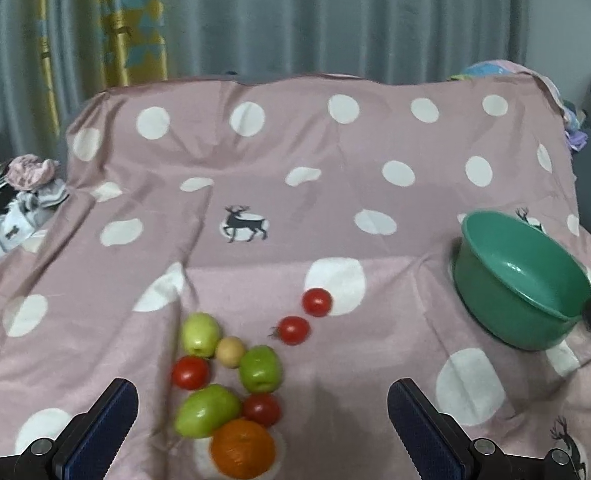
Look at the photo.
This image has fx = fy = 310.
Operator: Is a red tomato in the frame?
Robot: yes
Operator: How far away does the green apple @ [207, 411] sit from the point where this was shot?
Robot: about 18.3 centimetres
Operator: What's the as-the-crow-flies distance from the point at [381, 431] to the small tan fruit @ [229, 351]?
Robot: about 14.1 centimetres
